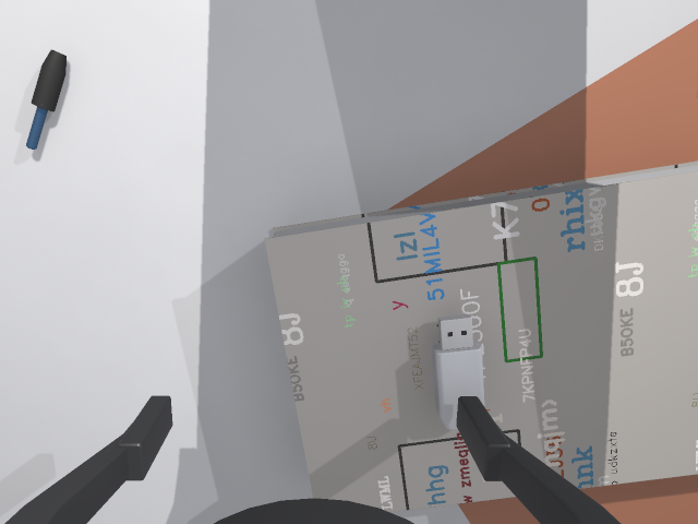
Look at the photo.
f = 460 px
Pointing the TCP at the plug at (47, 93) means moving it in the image up.
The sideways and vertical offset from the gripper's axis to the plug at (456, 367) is 5 centimeters to the right and 2 centimeters up.
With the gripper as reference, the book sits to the right.
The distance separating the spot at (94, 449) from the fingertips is 13 centimeters.
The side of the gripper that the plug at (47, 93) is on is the left.
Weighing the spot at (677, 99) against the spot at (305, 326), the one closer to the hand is the spot at (305, 326).
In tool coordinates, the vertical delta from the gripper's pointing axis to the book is 3 centimeters up.
